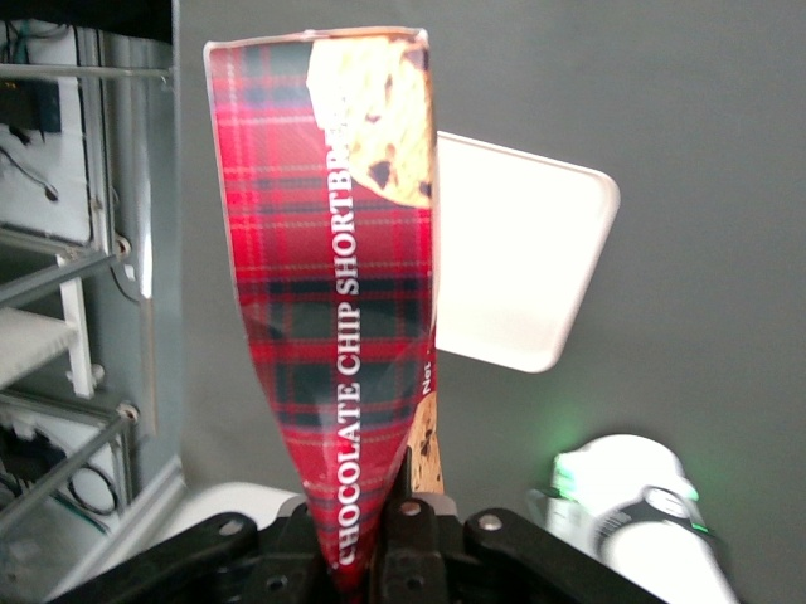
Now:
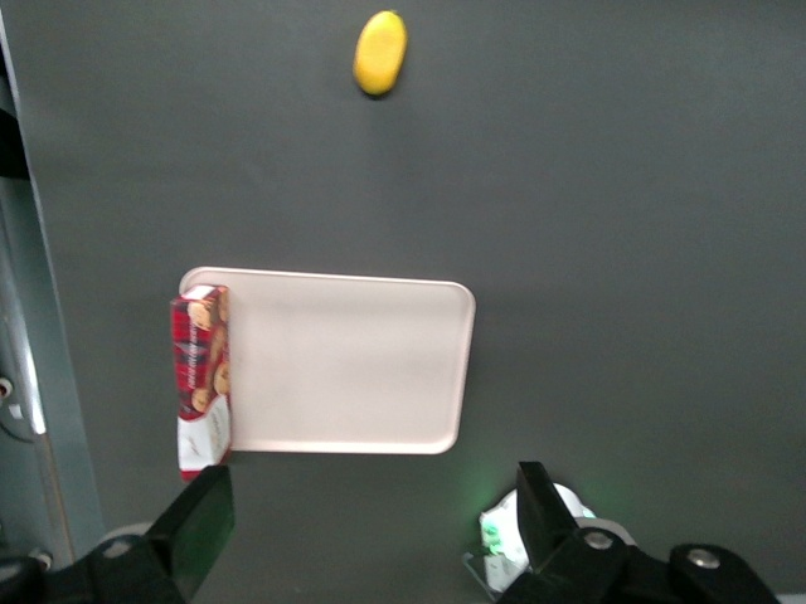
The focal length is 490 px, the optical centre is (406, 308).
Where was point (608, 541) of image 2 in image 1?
on the gripper
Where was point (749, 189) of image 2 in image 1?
out of view
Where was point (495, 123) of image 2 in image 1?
out of view
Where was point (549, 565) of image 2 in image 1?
on the gripper
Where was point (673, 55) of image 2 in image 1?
out of view
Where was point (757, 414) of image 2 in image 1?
out of view
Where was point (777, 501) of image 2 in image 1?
out of view
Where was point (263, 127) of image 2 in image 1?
out of view
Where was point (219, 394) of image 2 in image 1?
hidden
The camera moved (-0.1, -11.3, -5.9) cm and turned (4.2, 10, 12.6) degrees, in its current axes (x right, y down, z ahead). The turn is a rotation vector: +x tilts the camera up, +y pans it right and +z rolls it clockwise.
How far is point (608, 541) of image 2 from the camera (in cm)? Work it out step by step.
Match in image 1: it moves with the camera, so can't triangulate
Depth ≈ 10.1 cm
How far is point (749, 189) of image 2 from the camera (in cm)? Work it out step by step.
Match in image 1: out of view, so can't triangulate
Depth ≈ 64.2 cm
